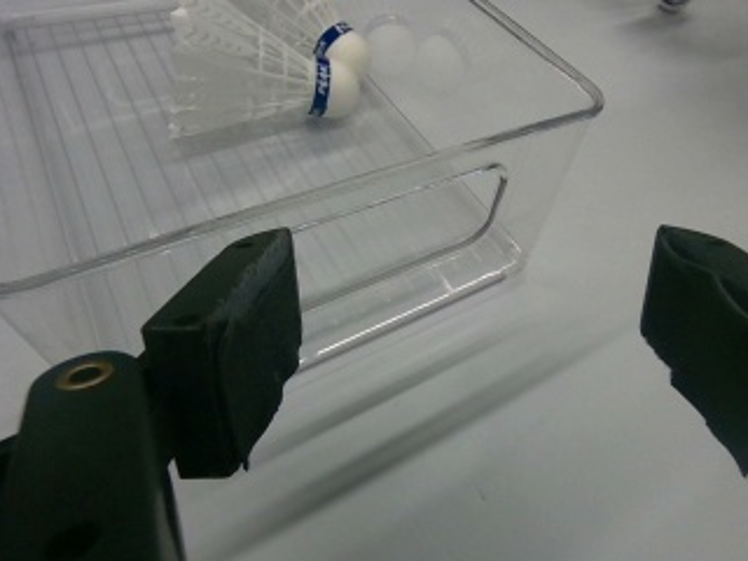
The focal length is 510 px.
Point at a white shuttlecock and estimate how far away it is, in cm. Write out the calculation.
Location: (248, 78)
Opposite edges: (174, 67), (344, 67)
Size in the image = 344 − 174 = 170 px
Physical size ≈ 7.1 cm
Distance = focal length × physical size / size in the image = 510 × 7.1 / 170 = 21.3 cm
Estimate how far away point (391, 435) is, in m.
0.158
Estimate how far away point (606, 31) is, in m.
0.350
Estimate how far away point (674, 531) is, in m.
0.152
